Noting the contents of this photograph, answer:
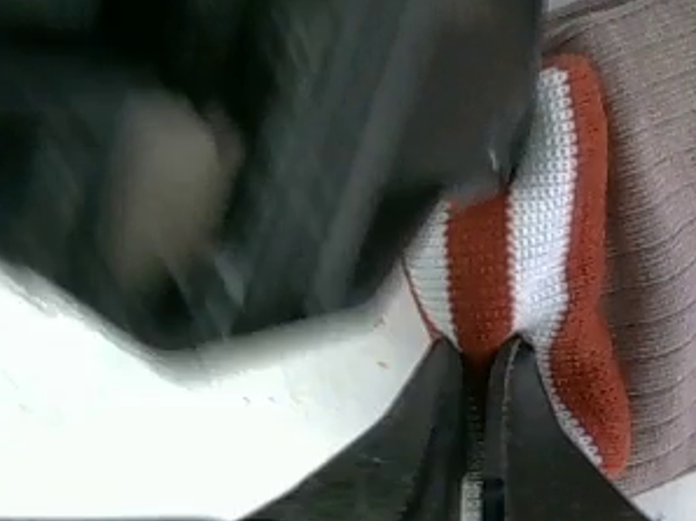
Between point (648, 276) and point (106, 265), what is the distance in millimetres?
112

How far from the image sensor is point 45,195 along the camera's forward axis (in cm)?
4.5

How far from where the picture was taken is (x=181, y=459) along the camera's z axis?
0.545 feet

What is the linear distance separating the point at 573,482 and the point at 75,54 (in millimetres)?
62

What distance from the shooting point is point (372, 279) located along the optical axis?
70 millimetres

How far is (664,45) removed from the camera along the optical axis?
0.457 feet

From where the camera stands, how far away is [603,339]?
0.145 m

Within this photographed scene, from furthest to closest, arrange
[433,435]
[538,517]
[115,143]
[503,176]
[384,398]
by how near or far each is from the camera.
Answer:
[384,398] → [503,176] → [433,435] → [538,517] → [115,143]

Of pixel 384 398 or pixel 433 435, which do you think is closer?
pixel 433 435

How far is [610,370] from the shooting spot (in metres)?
0.145

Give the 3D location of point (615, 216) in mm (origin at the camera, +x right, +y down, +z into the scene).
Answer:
(42, -7, 141)

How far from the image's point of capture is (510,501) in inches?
3.27

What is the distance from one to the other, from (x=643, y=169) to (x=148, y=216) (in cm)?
10.8

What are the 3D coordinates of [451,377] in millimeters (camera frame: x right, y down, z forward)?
(14, 16, 126)

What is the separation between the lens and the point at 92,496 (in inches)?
6.65

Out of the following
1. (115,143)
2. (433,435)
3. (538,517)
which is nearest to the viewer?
(115,143)

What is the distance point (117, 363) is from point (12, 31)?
0.126 m

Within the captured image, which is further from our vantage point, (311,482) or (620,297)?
(620,297)

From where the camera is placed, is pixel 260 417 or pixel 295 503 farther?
pixel 260 417

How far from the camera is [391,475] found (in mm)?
92

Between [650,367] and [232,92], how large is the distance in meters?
0.112

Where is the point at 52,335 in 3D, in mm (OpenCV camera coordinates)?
(-48, 12, 164)

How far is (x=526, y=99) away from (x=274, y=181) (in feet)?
0.239
